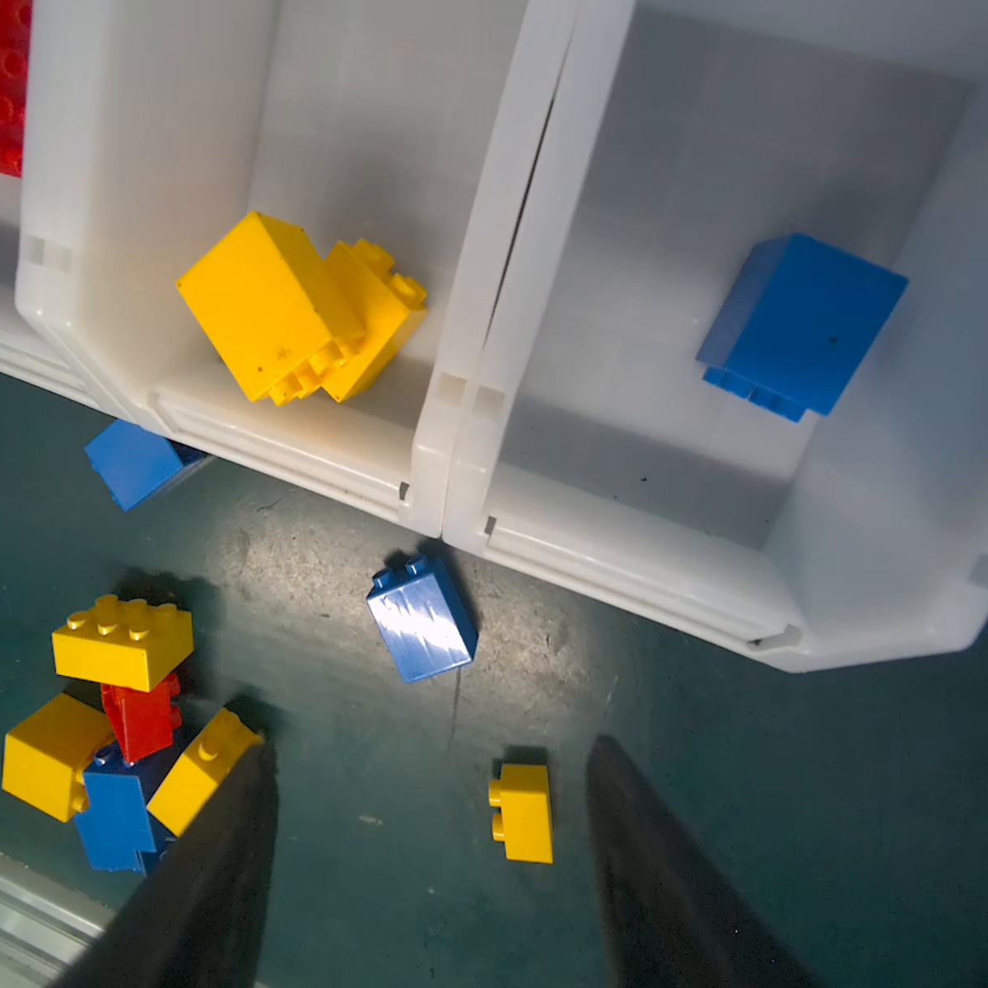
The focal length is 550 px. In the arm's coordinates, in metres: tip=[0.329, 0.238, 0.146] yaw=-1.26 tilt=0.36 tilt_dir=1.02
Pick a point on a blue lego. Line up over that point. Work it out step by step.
Blue lego: pixel (808, 306)
Going straight down, the gripper lands at: (478, 564)
Error right in the image ≈ 0.089 m
Error up in the image ≈ 0.078 m
Image right, in the arm's axes = (cos(yaw), sin(yaw)) = (cos(-1.26), sin(-1.26)) = (0.306, -0.952)
Image up, in the arm's axes = (-sin(yaw), cos(yaw)) = (0.952, 0.306)
Move = error right * image right + error up * image up = 0.089 * (0.306, -0.952) + 0.078 * (0.952, 0.306) = (0.101, -0.061) m
New position = tip + move = (0.329, 0.238) + (0.101, -0.061) = (0.430, 0.177) m
Distance to move = sqrt(0.101^2 + (-0.061)^2) = 0.118 m
Lined up to begin with (within 0.02 m)? 0.118 >= 0.02, so no
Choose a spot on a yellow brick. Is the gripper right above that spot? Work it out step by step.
Yellow brick: pixel (50, 749)
Going straight down, the gripper lands at: (478, 564)
Error right in the image ≈ -0.202 m
Error up in the image ≈ -0.110 m
Image right, in the arm's axes = (cos(yaw), sin(yaw)) = (cos(-1.26), sin(-1.26)) = (0.306, -0.952)
Image up, in the arm's axes = (-sin(yaw), cos(yaw)) = (0.952, 0.306)
Move = error right * image right + error up * image up = -0.202 * (0.306, -0.952) + (-0.110) * (0.952, 0.306) = (-0.167, 0.159) m
New position = tip + move = (0.329, 0.238) + (-0.167, 0.159) = (0.162, 0.397) m
Distance to move = sqrt((-0.167)^2 + 0.159^2) = 0.231 m
Lined up (within 0.02 m)? 0.231 >= 0.02, so no
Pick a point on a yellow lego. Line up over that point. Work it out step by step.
Yellow lego: pixel (122, 643)
Going straight down, the gripper lands at: (478, 564)
Error right in the image ≈ -0.153 m
Error up in the image ≈ -0.051 m
Image right, in the arm's axes = (cos(yaw), sin(yaw)) = (cos(-1.26), sin(-1.26)) = (0.306, -0.952)
Image up, in the arm's axes = (-sin(yaw), cos(yaw)) = (0.952, 0.306)
Move = error right * image right + error up * image up = -0.153 * (0.306, -0.952) + (-0.051) * (0.952, 0.306) = (-0.095, 0.130) m
New position = tip + move = (0.329, 0.238) + (-0.095, 0.130) = (0.234, 0.368) m
Distance to move = sqrt((-0.095)^2 + 0.130^2) = 0.161 m
Lined up to begin with (within 0.02 m)? 0.161 >= 0.02, so no
